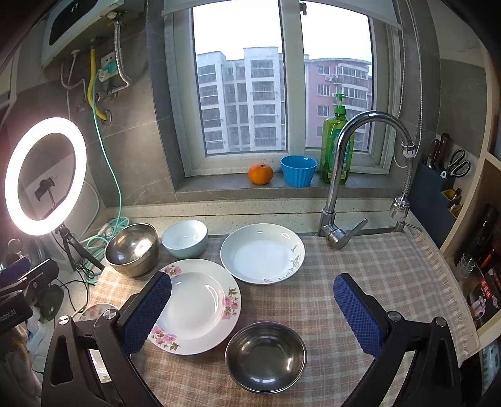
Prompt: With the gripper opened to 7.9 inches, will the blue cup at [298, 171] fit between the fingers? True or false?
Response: True.

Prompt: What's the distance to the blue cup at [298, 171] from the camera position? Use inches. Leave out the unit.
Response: 20.7

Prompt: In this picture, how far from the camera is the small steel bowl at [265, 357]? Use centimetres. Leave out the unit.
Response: 24.0

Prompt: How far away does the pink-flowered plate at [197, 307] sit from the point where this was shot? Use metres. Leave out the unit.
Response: 0.330

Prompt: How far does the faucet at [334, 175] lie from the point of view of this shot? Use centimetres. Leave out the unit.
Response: 37.3

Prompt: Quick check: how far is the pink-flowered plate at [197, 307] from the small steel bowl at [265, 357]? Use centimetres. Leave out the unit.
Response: 15.9

